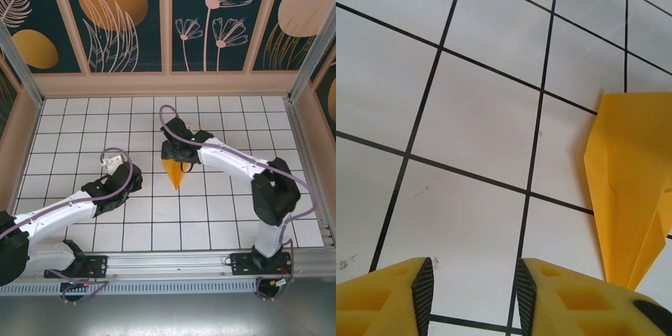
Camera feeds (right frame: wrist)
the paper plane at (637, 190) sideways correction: 14 cm right
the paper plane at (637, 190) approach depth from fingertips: 13 cm
